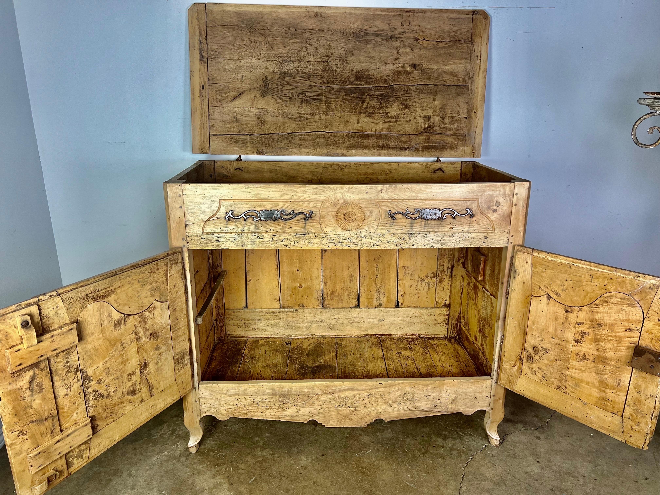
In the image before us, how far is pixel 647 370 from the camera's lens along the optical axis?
1198 millimetres

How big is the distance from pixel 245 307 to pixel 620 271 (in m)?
1.53

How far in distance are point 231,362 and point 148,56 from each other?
138 cm

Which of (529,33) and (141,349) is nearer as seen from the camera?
(141,349)

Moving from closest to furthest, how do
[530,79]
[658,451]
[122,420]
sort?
[122,420] → [658,451] → [530,79]

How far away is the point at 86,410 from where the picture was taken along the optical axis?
119 centimetres

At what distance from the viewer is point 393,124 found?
77.0 inches

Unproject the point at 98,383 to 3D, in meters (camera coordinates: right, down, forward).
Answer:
(-0.65, 0.38, 1.21)

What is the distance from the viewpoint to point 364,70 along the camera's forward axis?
1.90 metres

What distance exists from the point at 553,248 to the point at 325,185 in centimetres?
143

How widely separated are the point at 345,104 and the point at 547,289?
1.14 metres

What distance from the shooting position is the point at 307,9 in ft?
6.04

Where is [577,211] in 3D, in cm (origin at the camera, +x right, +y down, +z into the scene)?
(124, -18, 215)

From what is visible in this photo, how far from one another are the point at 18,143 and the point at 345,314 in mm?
1606

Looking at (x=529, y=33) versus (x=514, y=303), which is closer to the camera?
(x=514, y=303)

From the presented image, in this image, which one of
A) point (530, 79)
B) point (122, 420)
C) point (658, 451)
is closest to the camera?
point (122, 420)

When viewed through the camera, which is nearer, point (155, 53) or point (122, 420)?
point (122, 420)

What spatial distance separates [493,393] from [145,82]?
194cm

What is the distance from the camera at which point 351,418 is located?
1.64m

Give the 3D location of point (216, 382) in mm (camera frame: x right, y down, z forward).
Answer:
(-418, 495, 1585)

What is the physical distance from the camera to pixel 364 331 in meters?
2.12

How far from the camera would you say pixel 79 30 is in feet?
6.01

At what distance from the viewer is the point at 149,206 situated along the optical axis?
205 cm
